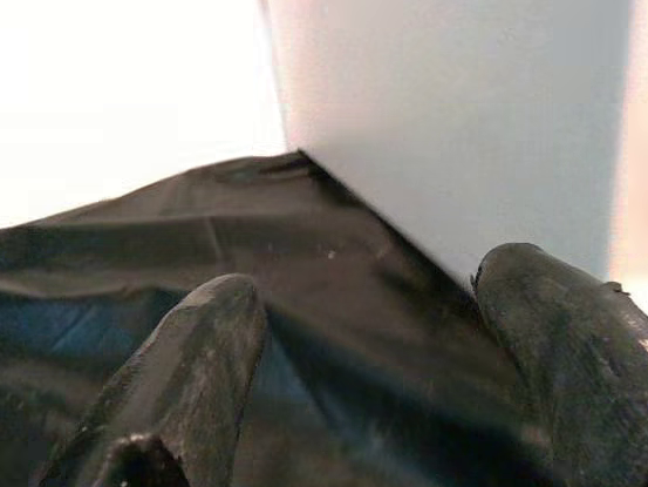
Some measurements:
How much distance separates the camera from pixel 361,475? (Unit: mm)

183 mm

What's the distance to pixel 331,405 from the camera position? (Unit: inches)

8.5 in

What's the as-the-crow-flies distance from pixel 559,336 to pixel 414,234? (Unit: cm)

25.5 cm

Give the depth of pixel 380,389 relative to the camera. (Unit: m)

0.218 m

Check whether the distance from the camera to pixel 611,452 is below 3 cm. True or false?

false

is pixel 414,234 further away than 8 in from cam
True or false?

true

